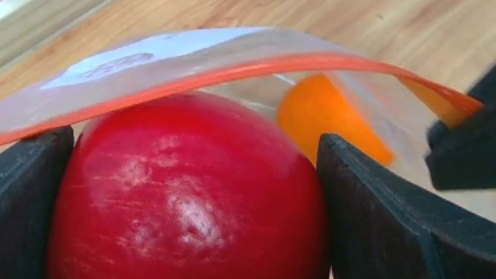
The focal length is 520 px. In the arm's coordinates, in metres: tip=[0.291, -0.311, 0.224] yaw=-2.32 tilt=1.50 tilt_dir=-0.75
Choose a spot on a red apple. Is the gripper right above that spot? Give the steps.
Red apple: at (188, 262)
Spot straight below the gripper: (196, 141)
Offset right in the picture ~ 0.001 m
Offset up in the picture ~ -0.043 m
Picture right, in the arm's axes = (cos(yaw), sin(yaw)) = (cos(-2.32), sin(-2.32)) = (-0.681, -0.732)
Picture up, in the arm's axes = (-sin(yaw), cos(yaw)) = (0.732, -0.681)
Move = offset right * picture right + offset up * picture up = 0.001 * (-0.681, -0.732) + (-0.043) * (0.732, -0.681) = (-0.032, 0.029) m
New position = tip + move = (0.291, -0.311) + (-0.032, 0.029) = (0.259, -0.282) m
Length of the move = sqrt((-0.032)**2 + 0.029**2) = 0.043 m
Lined up (within 0.02 m)? 0.043 >= 0.02, so no
